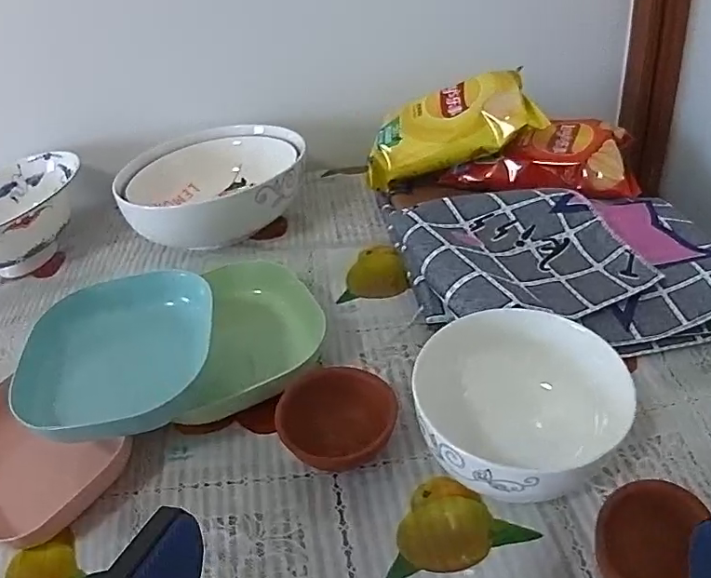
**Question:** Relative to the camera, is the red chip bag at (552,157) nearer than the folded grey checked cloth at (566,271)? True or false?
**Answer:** false

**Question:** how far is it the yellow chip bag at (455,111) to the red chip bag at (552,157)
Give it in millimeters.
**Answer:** Close to 104 millimeters.

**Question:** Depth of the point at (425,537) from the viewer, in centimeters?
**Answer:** It's 27.7 centimeters away.

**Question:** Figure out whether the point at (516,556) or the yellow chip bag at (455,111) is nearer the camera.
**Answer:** I'd say the point at (516,556).

